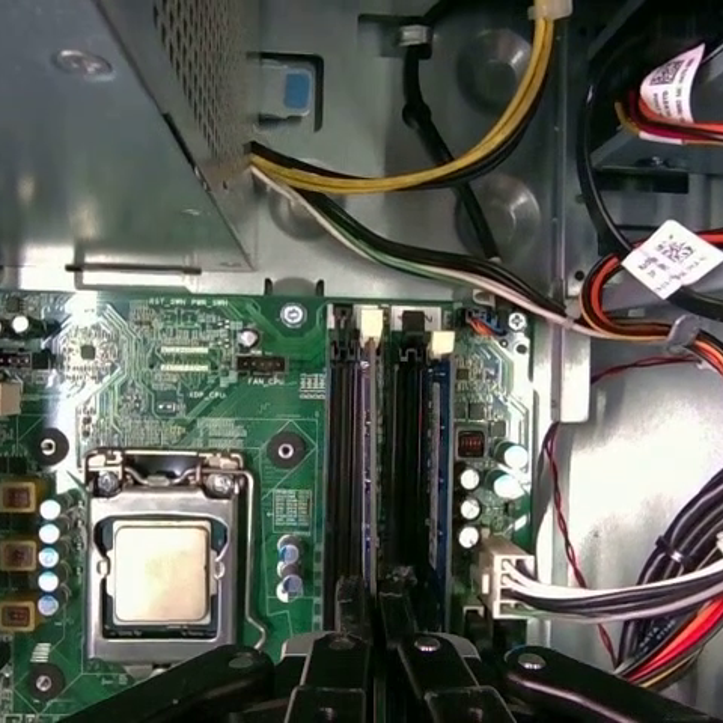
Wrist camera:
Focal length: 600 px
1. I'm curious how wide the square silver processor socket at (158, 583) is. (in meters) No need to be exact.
About 0.03 metres across.
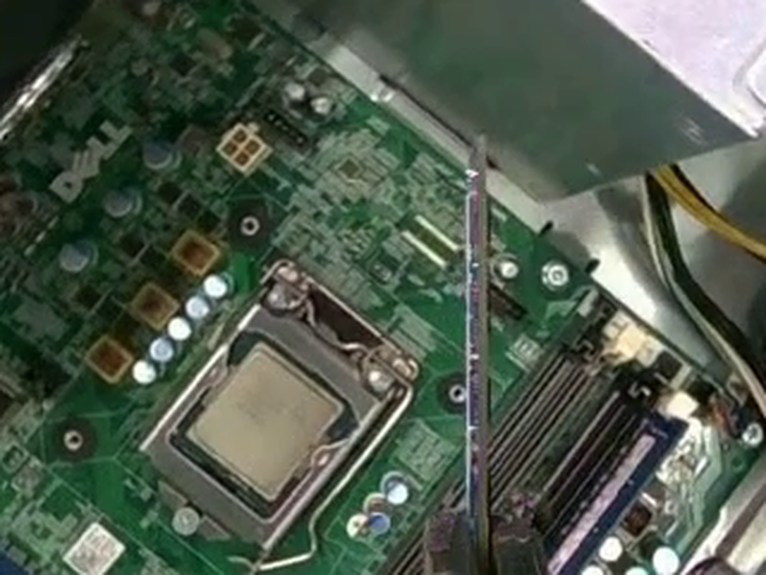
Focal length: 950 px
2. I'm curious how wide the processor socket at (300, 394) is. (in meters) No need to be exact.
About 0.07 metres across.
